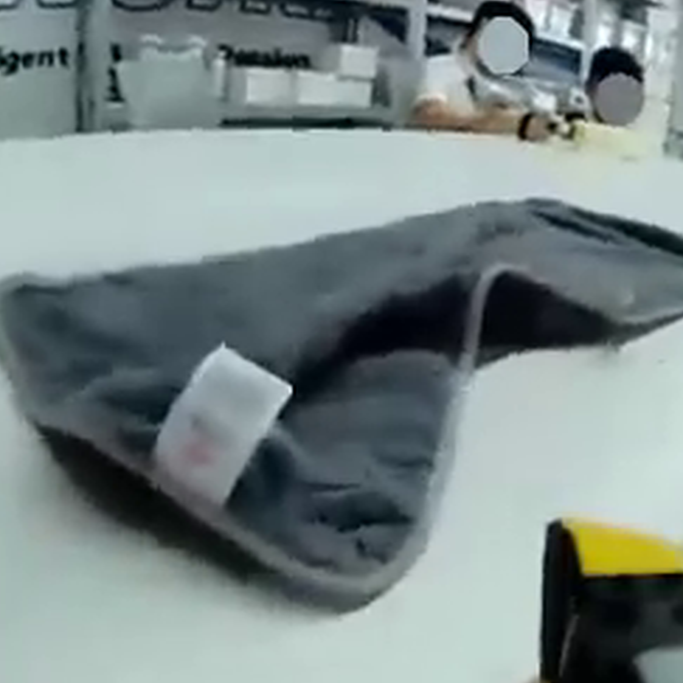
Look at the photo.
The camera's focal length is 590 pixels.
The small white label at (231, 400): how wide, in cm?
3.0 cm.
